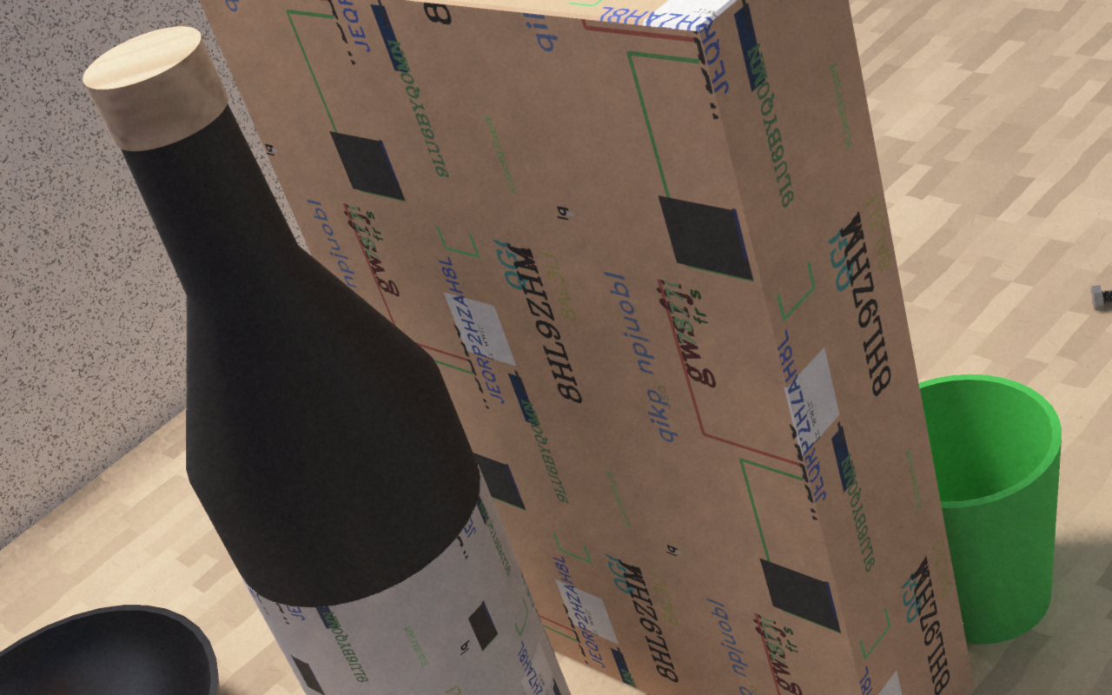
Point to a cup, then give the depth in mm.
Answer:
(1006, 525), 508 mm

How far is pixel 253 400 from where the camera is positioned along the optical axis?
1.333 ft

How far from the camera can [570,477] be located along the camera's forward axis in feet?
1.69

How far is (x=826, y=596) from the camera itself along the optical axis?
1.503ft

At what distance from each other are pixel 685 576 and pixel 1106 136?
402 mm

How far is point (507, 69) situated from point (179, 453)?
17.19 inches

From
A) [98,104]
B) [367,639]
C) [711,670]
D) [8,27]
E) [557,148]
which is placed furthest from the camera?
[8,27]

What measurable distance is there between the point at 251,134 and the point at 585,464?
372 millimetres

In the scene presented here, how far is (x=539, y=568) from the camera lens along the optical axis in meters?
0.57

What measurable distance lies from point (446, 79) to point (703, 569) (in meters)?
0.18

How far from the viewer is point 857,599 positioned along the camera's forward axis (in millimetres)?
463

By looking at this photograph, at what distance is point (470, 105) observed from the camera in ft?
1.39

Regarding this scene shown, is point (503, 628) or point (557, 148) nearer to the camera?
point (557, 148)

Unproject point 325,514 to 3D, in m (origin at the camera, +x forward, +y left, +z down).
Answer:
(0.414, 0.061, 0.044)

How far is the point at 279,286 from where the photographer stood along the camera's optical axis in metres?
0.40

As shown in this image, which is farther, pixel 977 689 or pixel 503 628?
pixel 977 689

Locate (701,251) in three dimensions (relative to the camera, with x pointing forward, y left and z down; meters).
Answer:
(0.398, -0.037, -0.024)

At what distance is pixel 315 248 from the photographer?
532 millimetres
